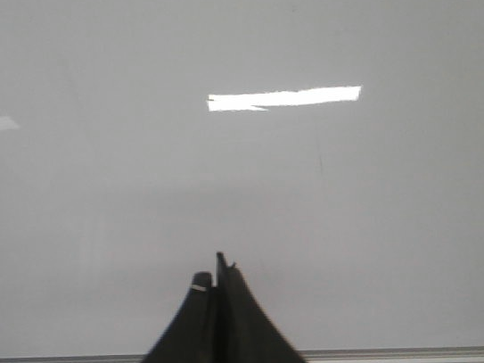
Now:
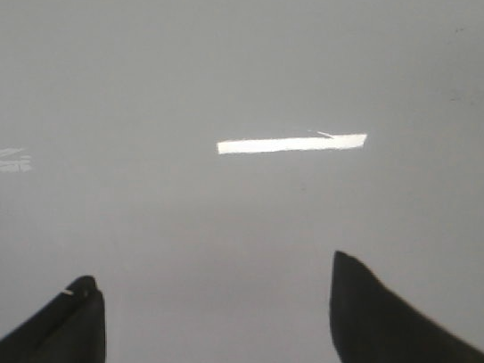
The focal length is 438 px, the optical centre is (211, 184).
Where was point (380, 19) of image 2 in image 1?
out of view
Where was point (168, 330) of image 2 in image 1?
[137, 185]
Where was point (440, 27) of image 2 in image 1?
out of view
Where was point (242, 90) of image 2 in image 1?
out of view
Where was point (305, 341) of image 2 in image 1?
[292, 191]
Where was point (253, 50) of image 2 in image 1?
out of view
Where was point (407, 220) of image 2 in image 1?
[413, 43]
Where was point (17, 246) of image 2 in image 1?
out of view
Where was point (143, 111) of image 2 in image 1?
out of view
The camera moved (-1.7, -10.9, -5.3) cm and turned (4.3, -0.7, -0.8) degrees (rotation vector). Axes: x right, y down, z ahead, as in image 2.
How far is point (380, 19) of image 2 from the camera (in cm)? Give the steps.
Match in image 1: out of view, so can't triangulate
Depth: about 37.8 cm
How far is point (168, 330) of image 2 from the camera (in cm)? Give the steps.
Match in image 1: (137, 185)
Lens distortion: small
Without the rotation = (137, 185) rotated by (-4.3, 0.7, 0.8) degrees = (142, 217)
Shift in y = 217 - 330 = -113 px
Pixels from centre = 217 - 184 = 33 px
Depth = (focal length * move down - pixels from centre * move ahead) / shift = (438 * (-10.9) - 33 * (-5.3)) / (-113) = (-4774.2 - (-174.9)) / (-113) = -4599.3 / (-113) = 40.7 cm
